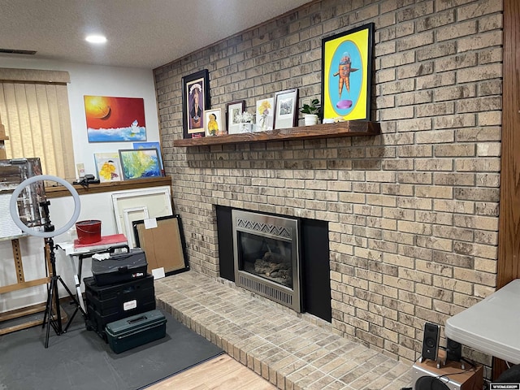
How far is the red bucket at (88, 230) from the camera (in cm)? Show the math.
Opposite edges: (76, 231), (101, 231)
Actual size ≈ 21.5 cm
Size in pixels = 101 - 76 = 25 px
Focal length ≈ 390 px
Distance from the camera = focal length * actual size / size in pixels = 390 * 21.5 / 25 = 335.4 cm
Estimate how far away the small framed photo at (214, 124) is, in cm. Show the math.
Opposite edges: (215, 108), (215, 135)
Actual size ≈ 24.6 cm
Size in pixels = 135 - 108 = 27 px
Distance from the camera = focal length * actual size / size in pixels = 390 * 24.6 / 27 = 355.3 cm
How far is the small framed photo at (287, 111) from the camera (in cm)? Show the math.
Opposite edges: (286, 90), (285, 128)
Actual size ≈ 28.1 cm
Size in pixels = sqrt((286 - 285)^2 + (128 - 90)^2) = 38 px
Distance from the camera = focal length * actual size / size in pixels = 390 * 28.1 / 38 = 288.4 cm
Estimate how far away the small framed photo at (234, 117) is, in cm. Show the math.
Opposite edges: (235, 100), (235, 133)
Actual size ≈ 27.9 cm
Size in pixels = 133 - 100 = 33 px
Distance from the camera = focal length * actual size / size in pixels = 390 * 27.9 / 33 = 329.7 cm
